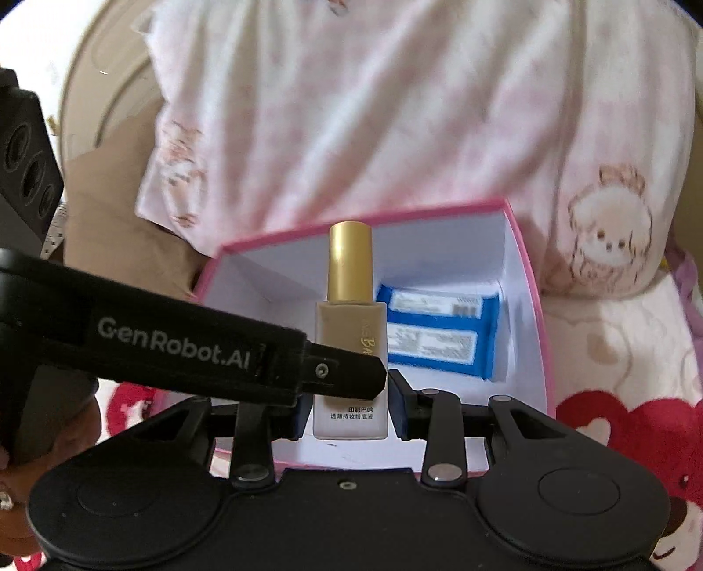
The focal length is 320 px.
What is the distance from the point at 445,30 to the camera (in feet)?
0.593

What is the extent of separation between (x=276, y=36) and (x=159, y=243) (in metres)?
0.316

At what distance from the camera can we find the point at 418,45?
0.195m

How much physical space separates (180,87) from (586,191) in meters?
0.407

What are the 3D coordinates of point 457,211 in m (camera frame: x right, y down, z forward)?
(0.085, -0.072, 0.242)

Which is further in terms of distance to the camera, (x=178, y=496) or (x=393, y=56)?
(x=393, y=56)

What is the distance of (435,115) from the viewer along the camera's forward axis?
230 millimetres

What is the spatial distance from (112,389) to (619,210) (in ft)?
2.157

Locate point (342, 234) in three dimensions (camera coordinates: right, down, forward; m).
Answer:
(-0.004, -0.031, 0.149)

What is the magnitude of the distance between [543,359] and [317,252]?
21.0 centimetres

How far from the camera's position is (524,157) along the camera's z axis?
0.706 feet

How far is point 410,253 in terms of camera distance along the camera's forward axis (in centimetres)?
28.6

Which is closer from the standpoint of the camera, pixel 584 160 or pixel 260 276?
pixel 584 160

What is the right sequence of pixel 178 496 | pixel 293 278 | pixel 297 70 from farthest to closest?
pixel 293 278, pixel 297 70, pixel 178 496

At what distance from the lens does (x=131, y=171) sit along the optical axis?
0.376 meters

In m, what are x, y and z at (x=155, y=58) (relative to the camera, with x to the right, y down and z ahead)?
(-0.229, -0.286, 0.246)

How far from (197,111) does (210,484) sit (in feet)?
1.155

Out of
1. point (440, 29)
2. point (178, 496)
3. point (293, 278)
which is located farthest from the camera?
point (293, 278)

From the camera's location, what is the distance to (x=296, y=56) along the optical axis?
228 mm

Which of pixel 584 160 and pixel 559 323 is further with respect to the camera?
pixel 559 323

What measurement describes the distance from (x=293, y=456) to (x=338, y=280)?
0.198 m

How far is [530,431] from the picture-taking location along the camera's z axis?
72mm

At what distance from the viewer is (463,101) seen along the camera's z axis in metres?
0.213
